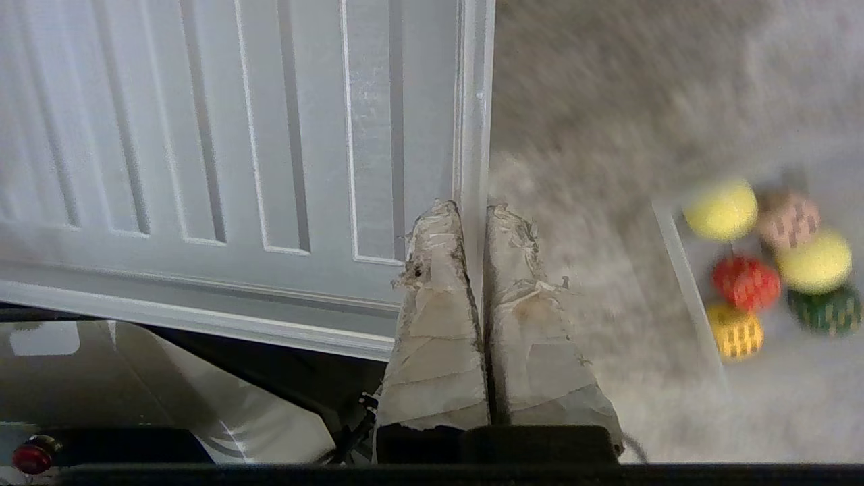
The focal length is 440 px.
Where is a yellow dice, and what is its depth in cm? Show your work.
Position in the image: (737, 331)
Edges: (730, 305), (745, 358)
Span in the image = sqrt((745 - 730)^2 + (358 - 305)^2) = 55 px
True span: about 6.2 cm
Depth = focal length * true span / span in the image = 440 * 6.2 / 55 = 49.6 cm
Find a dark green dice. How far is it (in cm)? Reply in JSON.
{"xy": [827, 310], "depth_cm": 46.8}
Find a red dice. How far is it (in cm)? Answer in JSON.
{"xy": [745, 281], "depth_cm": 45.6}
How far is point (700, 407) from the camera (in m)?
0.586
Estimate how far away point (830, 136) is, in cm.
43.6
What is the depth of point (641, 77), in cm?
42.5
